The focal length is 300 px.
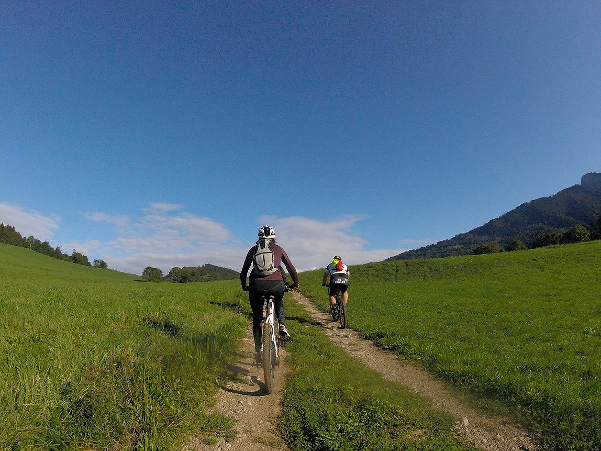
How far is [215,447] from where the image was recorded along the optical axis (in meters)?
4.01

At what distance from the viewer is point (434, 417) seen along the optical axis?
4.76 metres

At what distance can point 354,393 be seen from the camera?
5.39 m

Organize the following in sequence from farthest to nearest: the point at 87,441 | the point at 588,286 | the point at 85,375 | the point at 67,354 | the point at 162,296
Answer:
the point at 588,286
the point at 162,296
the point at 67,354
the point at 85,375
the point at 87,441

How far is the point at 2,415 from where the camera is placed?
351 cm

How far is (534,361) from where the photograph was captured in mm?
7602

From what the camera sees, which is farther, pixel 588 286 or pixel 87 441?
pixel 588 286

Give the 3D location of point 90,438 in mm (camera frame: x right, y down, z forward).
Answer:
(-2624, 2660, 3713)

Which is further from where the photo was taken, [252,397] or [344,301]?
[344,301]

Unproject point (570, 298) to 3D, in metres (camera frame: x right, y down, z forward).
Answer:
(17.06, 4.63, 18.72)

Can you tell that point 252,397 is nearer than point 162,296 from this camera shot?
Yes

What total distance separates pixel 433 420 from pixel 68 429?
513cm

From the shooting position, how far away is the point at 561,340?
10117mm

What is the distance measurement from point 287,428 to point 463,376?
4525 millimetres

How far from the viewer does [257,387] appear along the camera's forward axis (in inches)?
236

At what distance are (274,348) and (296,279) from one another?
5.04ft

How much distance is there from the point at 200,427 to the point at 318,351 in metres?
4.47

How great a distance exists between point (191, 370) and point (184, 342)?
53.0 inches

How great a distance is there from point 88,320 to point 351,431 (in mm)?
8422

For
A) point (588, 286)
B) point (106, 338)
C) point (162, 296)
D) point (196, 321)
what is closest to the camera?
point (106, 338)

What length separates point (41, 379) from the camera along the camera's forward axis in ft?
14.0

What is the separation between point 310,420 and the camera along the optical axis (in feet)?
14.7

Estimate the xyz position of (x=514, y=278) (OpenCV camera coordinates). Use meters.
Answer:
(20.64, 5.15, 28.62)
